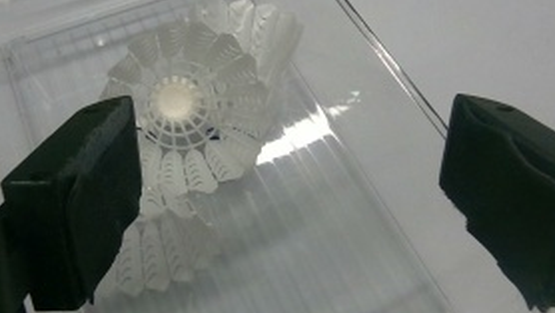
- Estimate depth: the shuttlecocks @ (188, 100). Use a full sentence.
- The shuttlecocks @ (188, 100) sits 19.8 cm from the camera.
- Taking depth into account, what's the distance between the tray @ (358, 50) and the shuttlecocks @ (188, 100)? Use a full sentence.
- The estimated distance from the shuttlecocks @ (188, 100) to the tray @ (358, 50) is 12.5 cm.
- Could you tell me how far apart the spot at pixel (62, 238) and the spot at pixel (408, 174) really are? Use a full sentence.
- The distance of the spot at pixel (62, 238) from the spot at pixel (408, 174) is about 19.8 cm.
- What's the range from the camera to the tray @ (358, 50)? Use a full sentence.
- The estimated depth of the tray @ (358, 50) from the camera is 27.2 cm.
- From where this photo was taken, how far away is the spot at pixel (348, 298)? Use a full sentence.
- The spot at pixel (348, 298) has a depth from the camera of 20.6 cm.
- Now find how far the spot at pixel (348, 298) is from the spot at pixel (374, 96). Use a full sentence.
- distance from the spot at pixel (374, 96) to the spot at pixel (348, 298) is roughly 11.7 cm
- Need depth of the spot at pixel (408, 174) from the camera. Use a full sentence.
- The estimated depth of the spot at pixel (408, 174) from the camera is 23.7 cm.
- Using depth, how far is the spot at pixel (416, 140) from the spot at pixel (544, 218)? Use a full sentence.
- Measured in 3D, the distance from the spot at pixel (416, 140) to the spot at pixel (544, 218) is 17.4 cm.
